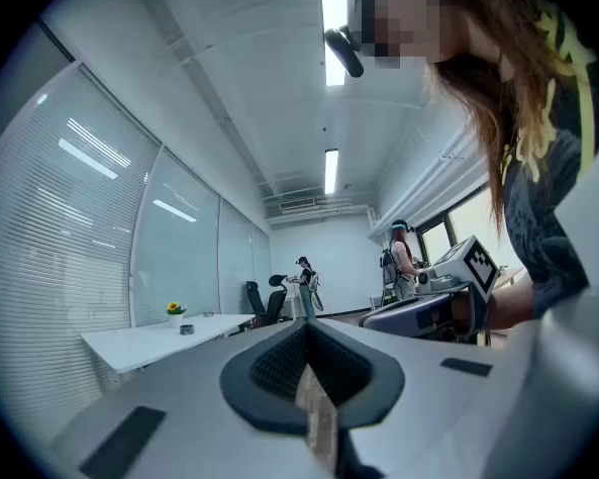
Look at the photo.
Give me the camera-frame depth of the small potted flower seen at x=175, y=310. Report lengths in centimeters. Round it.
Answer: 81 centimeters.
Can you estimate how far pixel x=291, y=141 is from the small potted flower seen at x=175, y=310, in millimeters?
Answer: 2899 millimeters.
